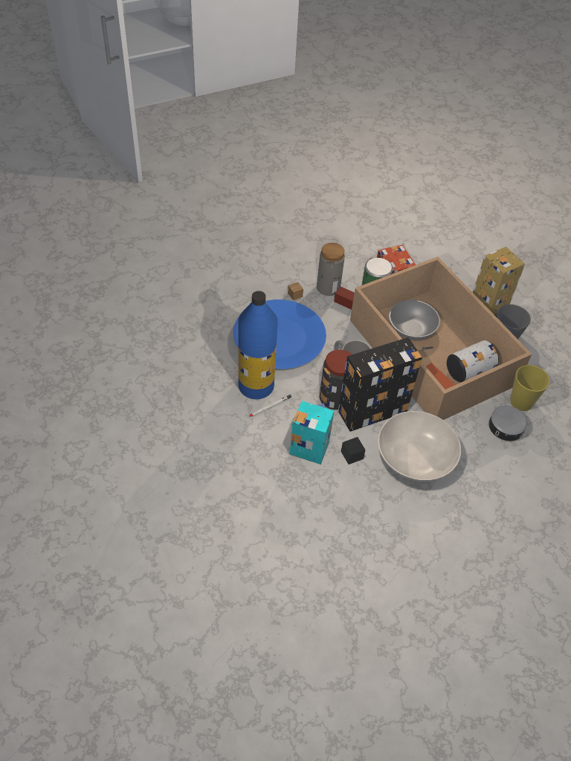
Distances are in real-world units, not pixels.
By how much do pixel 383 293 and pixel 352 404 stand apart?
39.9 centimetres

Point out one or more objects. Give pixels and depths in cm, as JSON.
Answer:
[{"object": "block", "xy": [344, 297], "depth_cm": 209.9}]

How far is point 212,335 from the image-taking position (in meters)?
2.04

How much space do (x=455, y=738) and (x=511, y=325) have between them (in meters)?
1.06

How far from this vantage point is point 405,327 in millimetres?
2078

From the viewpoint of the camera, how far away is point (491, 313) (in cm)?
196.7

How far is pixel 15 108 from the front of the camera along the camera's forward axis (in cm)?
262.2

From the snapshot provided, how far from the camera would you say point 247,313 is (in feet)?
5.66

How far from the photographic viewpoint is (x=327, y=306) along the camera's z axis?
2.12 meters

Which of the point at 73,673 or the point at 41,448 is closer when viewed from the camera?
the point at 73,673

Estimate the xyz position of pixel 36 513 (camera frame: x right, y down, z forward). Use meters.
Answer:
(-0.534, 0.285, 1.698)

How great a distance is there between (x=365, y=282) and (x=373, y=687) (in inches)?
40.42

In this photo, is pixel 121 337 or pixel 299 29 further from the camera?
pixel 299 29

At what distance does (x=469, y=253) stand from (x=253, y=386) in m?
0.82

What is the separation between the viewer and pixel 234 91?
274.9 cm

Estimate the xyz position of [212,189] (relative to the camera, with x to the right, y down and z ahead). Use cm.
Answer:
(-22.3, -58.0, 240.6)

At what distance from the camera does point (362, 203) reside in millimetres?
2397

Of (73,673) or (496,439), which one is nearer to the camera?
(73,673)
